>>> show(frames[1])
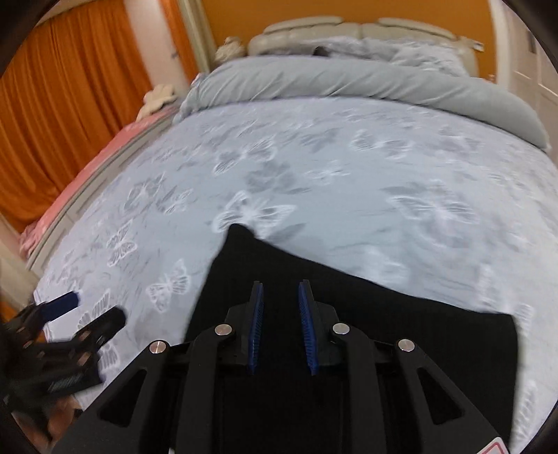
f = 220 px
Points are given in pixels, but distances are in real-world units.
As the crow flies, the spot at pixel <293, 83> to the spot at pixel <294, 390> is 91.8 centimetres.
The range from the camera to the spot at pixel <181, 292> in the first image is 24.8 centimetres.
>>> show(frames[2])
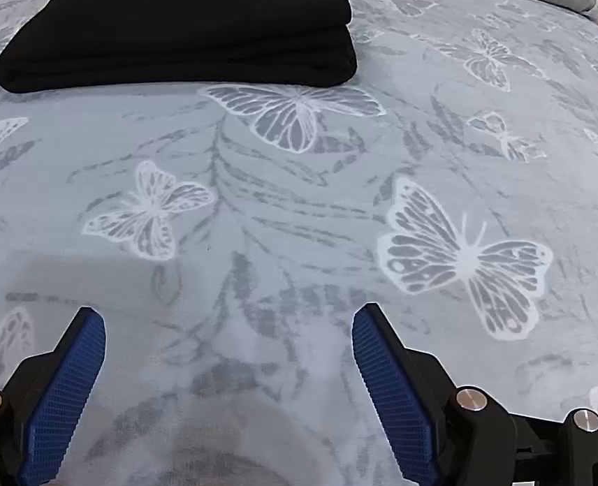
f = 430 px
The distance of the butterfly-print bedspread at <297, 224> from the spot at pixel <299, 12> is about 17.6 centimetres.
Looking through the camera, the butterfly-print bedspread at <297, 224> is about 23.3 centimetres away.
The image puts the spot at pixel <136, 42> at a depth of 28.4 centimetres.
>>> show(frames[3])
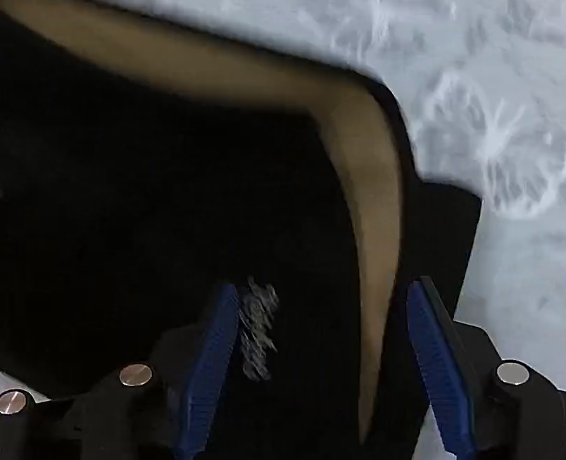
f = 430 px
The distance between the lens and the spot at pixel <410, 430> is 16.8 centimetres.
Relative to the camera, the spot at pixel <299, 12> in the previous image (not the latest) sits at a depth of 29.7 centimetres.
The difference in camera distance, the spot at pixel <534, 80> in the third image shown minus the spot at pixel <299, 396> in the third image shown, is 5.8 centimetres.
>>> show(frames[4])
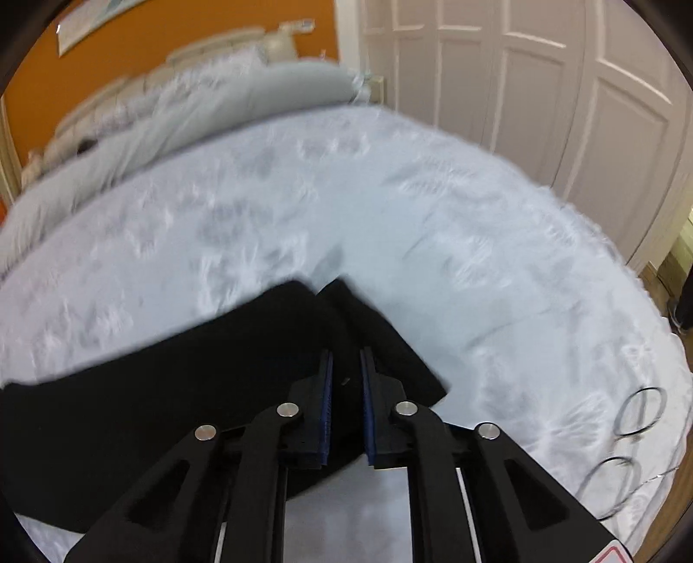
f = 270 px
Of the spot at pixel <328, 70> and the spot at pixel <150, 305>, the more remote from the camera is the spot at pixel <328, 70>.
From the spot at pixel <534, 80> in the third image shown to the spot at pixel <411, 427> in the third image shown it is 22.9 centimetres.
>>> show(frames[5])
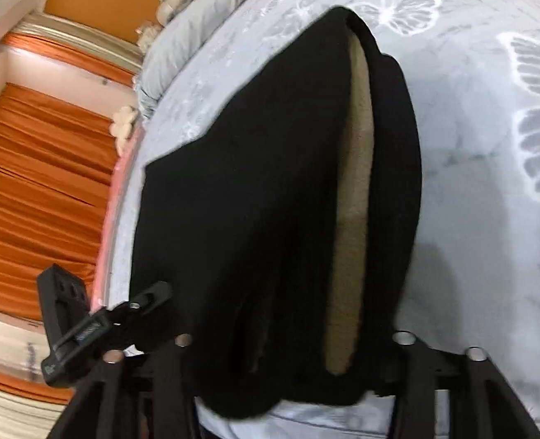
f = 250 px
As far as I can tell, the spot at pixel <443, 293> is 8.4 centimetres from the camera.
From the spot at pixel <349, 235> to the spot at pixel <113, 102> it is 262.6 centimetres.
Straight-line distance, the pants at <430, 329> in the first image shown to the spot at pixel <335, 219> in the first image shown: 17.7 centimetres.
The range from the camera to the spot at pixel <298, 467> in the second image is 15.3 centimetres.
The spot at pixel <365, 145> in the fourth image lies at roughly 39.8 centimetres from the camera.
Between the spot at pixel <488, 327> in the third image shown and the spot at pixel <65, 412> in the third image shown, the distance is 18.1 centimetres.
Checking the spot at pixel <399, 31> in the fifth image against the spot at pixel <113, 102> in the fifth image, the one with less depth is the spot at pixel <399, 31> in the fifth image.
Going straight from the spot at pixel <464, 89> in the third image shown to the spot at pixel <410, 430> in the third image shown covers 21.4 centimetres.
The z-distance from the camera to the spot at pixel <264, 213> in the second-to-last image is 28.3 centimetres.
